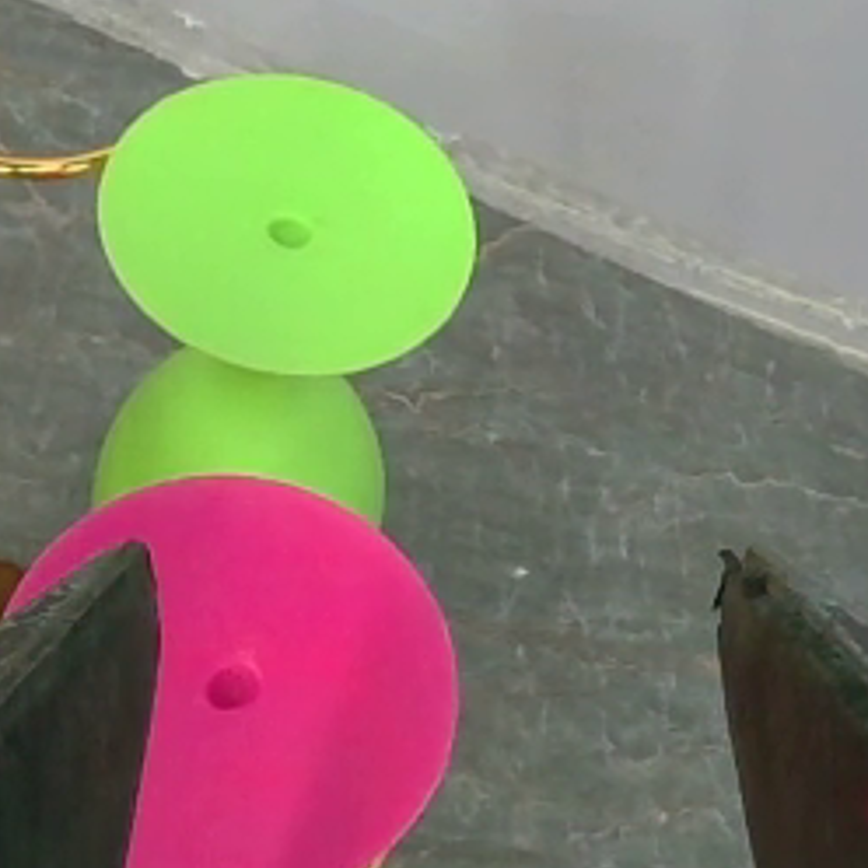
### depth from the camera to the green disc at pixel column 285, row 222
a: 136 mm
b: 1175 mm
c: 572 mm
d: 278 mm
d

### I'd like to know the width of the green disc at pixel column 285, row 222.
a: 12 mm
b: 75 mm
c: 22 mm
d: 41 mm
b

